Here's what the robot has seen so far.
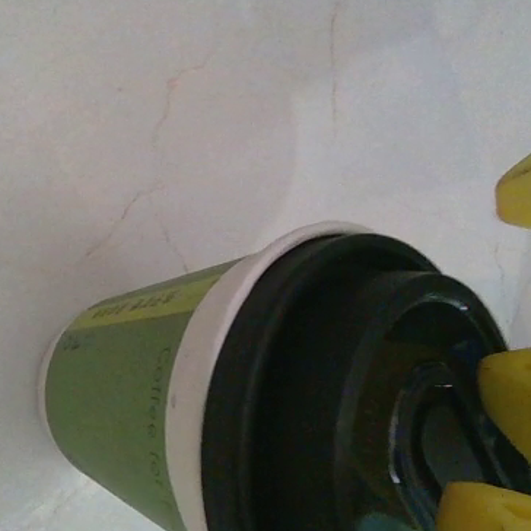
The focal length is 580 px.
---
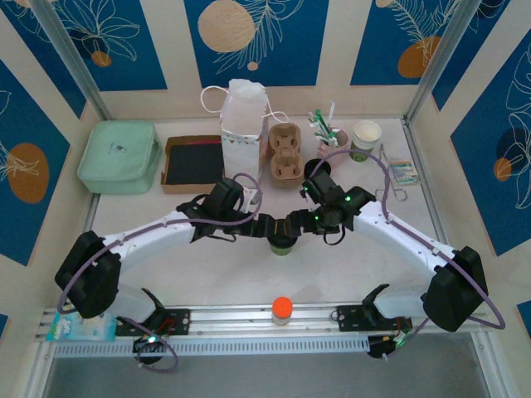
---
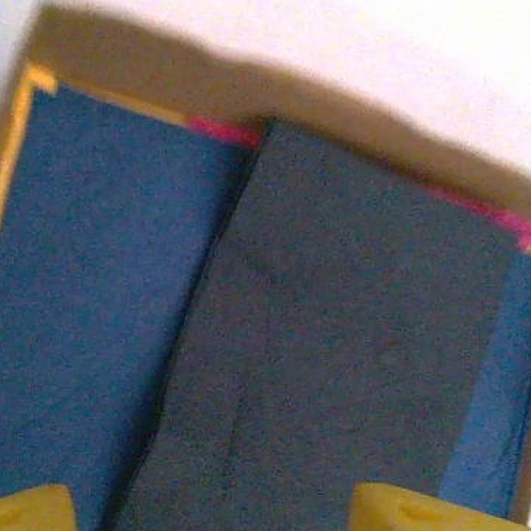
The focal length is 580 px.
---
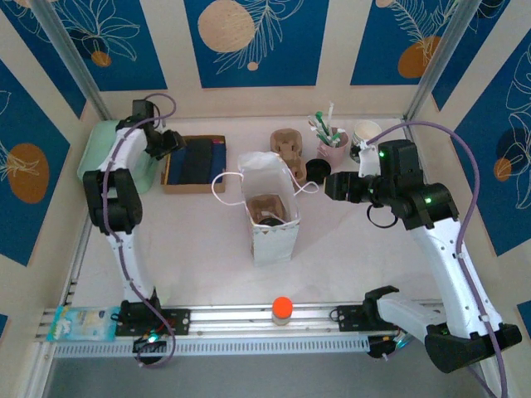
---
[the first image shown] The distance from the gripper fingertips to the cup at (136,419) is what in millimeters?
35 millimetres
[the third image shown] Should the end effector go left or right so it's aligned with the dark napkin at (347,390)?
right
